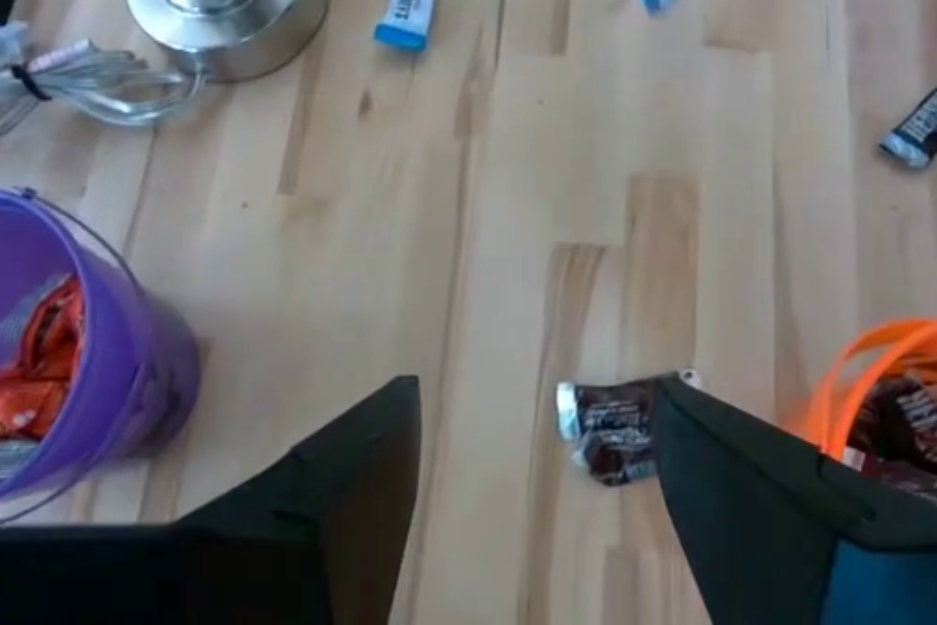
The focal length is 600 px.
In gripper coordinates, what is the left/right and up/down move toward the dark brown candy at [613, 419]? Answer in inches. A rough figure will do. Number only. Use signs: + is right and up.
(2, -4)
